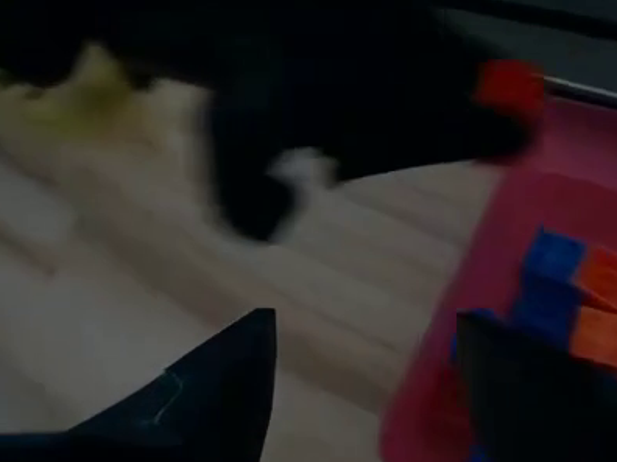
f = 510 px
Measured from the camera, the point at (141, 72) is 237 millimetres away.
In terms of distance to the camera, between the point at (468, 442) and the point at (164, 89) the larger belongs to the point at (164, 89).
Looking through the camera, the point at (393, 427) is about 306 millimetres away.
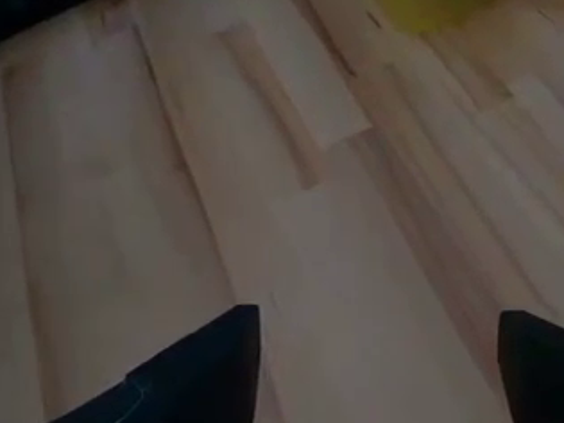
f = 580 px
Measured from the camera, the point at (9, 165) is 502 millimetres away.
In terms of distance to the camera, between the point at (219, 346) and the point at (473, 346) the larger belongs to the point at (473, 346).
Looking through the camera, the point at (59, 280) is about 423 millimetres away.
